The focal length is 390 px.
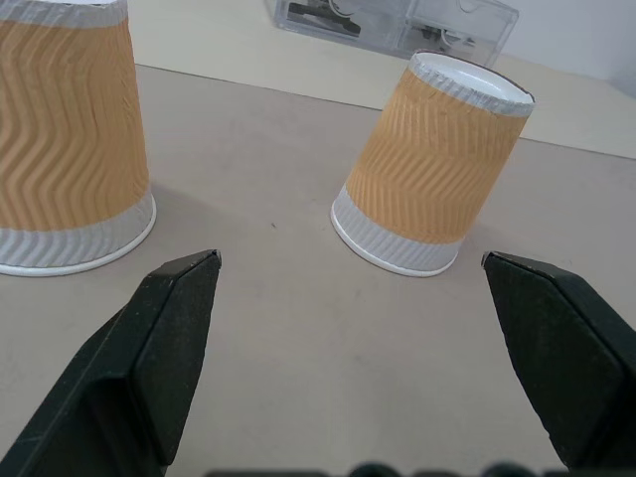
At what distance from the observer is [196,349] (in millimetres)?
84

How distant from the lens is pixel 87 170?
0.138m

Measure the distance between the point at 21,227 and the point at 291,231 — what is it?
4.49 inches

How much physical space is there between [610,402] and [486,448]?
93 mm

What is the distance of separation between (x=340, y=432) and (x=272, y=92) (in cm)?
26.6

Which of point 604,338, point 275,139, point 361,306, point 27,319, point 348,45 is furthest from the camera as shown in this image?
point 348,45

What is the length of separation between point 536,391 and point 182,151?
211 millimetres

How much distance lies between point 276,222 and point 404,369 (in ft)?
0.318

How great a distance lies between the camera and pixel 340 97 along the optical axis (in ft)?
1.136

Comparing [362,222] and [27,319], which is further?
[362,222]

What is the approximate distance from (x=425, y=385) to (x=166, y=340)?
0.384 ft

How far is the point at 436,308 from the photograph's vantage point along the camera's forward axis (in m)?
0.192

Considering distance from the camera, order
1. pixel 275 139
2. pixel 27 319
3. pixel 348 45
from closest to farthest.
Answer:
pixel 27 319 < pixel 275 139 < pixel 348 45

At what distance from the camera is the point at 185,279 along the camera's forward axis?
7.9 centimetres

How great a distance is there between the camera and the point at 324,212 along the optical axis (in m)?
0.225

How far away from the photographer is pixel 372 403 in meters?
0.143

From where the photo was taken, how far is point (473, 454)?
0.137 metres

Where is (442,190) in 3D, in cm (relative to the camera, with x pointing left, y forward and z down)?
(-5.6, 17.5, -2.2)

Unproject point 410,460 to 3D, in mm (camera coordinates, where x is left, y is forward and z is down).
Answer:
(-31, 130, 74)

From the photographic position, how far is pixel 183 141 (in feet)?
0.777

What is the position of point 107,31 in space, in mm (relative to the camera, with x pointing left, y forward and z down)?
(67, 123, -67)

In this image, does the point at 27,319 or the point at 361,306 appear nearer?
the point at 27,319

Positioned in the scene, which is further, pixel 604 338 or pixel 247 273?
pixel 247 273
